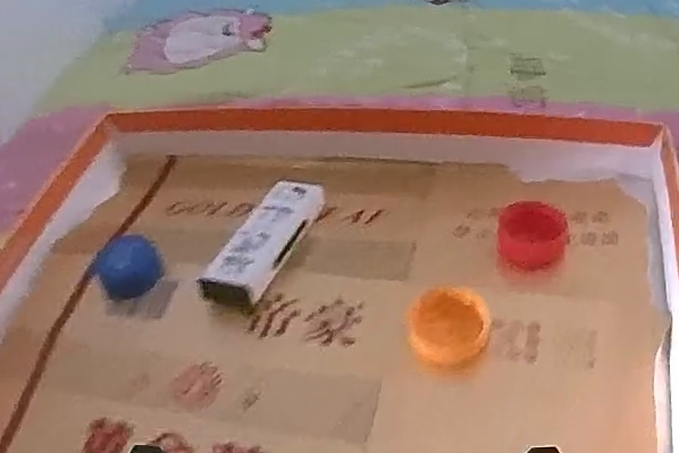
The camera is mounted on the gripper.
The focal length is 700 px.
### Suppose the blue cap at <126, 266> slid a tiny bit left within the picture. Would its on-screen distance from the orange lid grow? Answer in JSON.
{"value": "yes"}

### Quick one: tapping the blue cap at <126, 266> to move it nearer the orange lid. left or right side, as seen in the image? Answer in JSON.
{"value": "left"}

